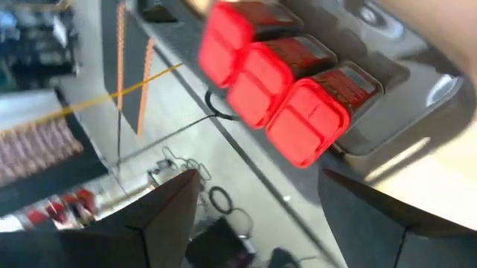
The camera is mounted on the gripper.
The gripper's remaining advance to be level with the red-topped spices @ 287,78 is 0.082 metres.
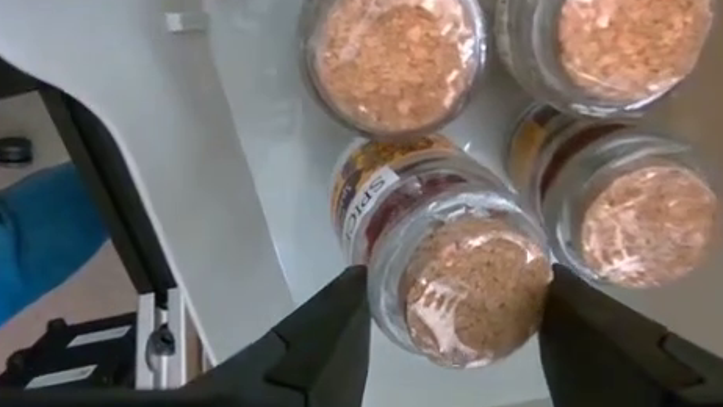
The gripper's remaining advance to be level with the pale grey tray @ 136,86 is 0.019 metres.
